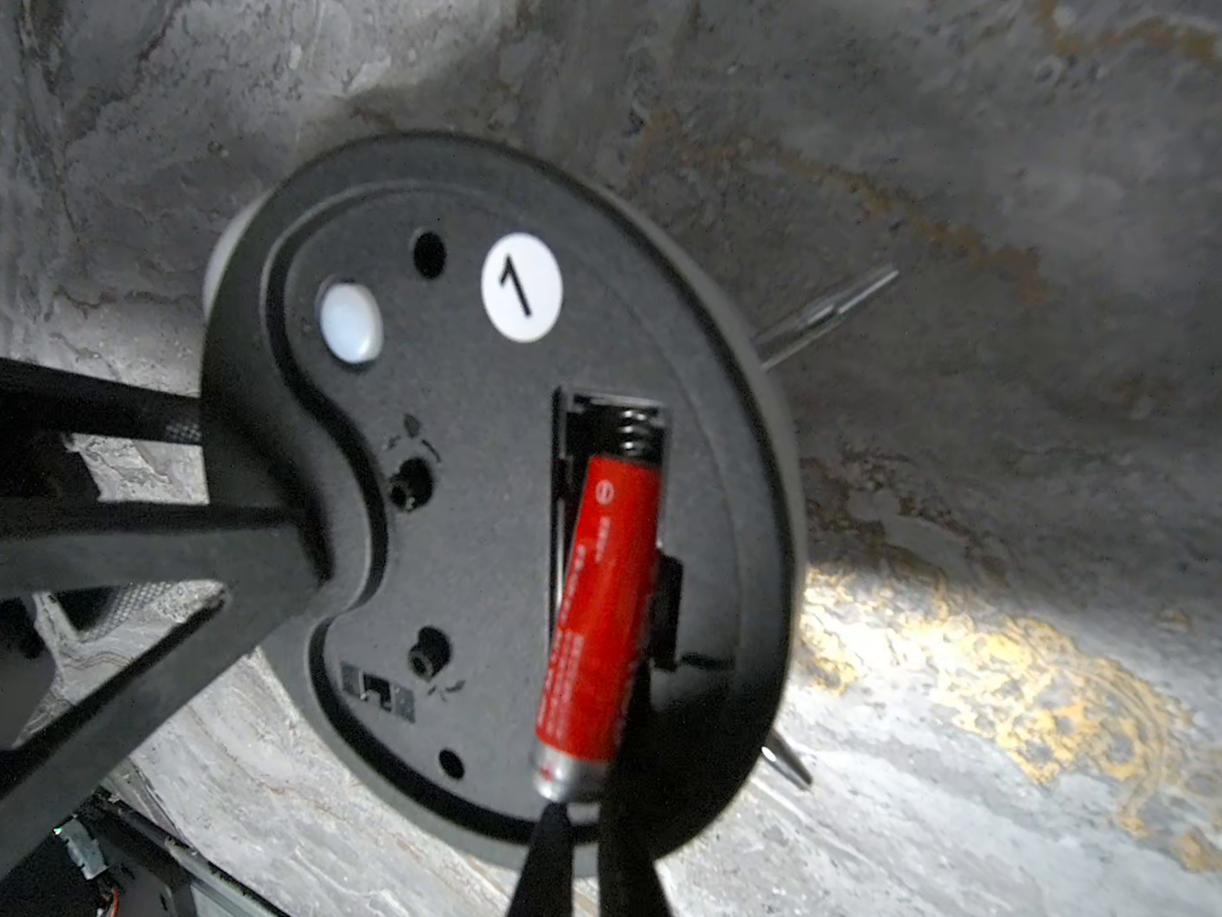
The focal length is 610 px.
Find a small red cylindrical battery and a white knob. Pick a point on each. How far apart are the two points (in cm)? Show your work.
Small red cylindrical battery: at (609, 567), depth ≈ 8.9 cm
White knob: at (353, 331), depth ≈ 10.5 cm
Offset across the image ≈ 5.6 cm
Depth offset = 10.5 - 8.9 = 1.6 cm
Distance = √(offset across the image² + depth offset²) = √(5.6² + 1.6²) = 5.8 cm
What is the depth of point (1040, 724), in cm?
11.6
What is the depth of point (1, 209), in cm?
24.4
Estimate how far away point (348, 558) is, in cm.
11.5
